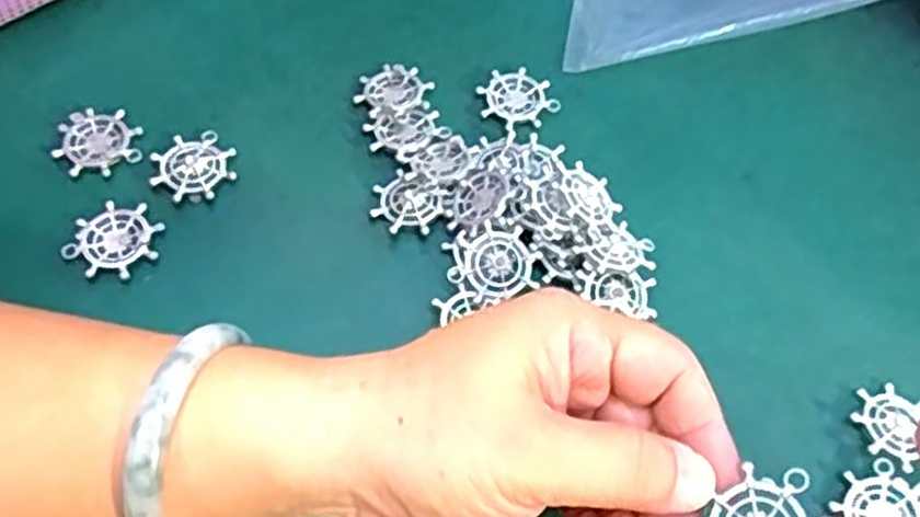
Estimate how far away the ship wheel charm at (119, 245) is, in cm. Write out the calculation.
Edges: (60, 253), (158, 253)
Physical size ≈ 3.7 cm
Apparent size = 158 - 60 = 98 px
Focal length ≈ 820 px
Depth = focal length × physical size / apparent size = 820 × 3.7 / 98 = 31.0 cm
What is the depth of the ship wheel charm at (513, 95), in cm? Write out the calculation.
Edges: (482, 109), (560, 109)
Physical size ≈ 3.4 cm
Apparent size = 560 - 482 = 78 px
Depth = focal length × physical size / apparent size = 820 × 3.4 / 78 = 35.7 cm
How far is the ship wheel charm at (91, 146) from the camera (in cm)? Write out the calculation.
Edges: (50, 154), (142, 154)
Physical size ≈ 3.7 cm
Apparent size = 142 - 50 = 92 px
Depth = focal length × physical size / apparent size = 820 × 3.7 / 92 = 33.0 cm
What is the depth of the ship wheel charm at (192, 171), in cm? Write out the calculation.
Edges: (149, 178), (236, 178)
Physical size ≈ 3.5 cm
Apparent size = 236 - 149 = 87 px
Depth = focal length × physical size / apparent size = 820 × 3.5 / 87 = 33.0 cm
